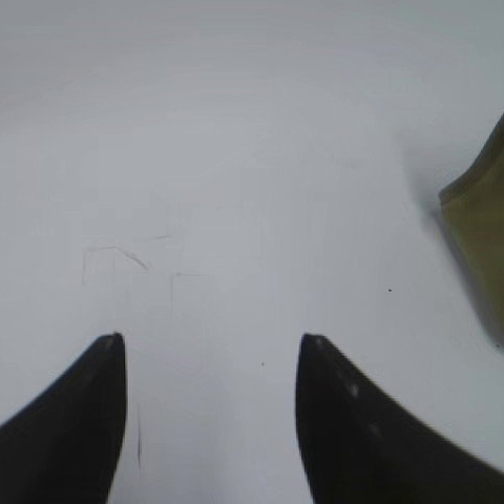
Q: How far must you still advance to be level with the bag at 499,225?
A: 25.5 centimetres forward.
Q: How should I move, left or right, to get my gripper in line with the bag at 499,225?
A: That's right.
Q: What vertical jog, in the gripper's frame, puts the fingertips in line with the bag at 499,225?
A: Move 5.2 centimetres down.
